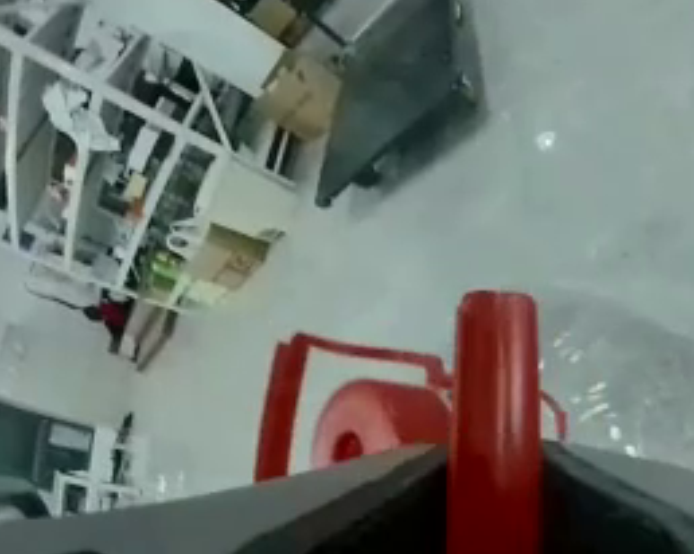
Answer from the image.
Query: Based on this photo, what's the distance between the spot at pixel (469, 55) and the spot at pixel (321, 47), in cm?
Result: Just about 109.3cm.
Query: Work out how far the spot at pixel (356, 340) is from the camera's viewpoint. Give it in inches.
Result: Its depth is about 46.8in.
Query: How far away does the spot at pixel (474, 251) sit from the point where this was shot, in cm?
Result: Roughly 87.6cm from the viewpoint.
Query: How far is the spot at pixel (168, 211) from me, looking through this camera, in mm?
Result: Somewhere near 3231mm.
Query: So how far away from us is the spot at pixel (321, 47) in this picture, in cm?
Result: The camera is 202.2cm from the spot at pixel (321, 47).
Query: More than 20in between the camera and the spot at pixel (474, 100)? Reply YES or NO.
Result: YES
